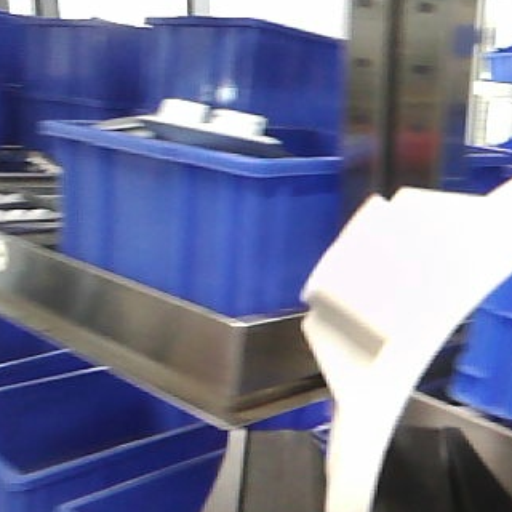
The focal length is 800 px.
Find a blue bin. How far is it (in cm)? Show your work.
Pixel: (224, 231)
Edge pixels: (188, 300), (193, 148)
Size in pixels = √((193 − 188)² + (300 − 148)²) = 152 px
Actual size ≈ 14.7 cm
Distance from the camera = focal length × actual size / size in pixels = 800 × 14.7 / 152 = 77.4 cm
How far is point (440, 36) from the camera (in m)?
0.71
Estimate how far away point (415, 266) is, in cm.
10.5
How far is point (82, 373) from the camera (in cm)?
165.3
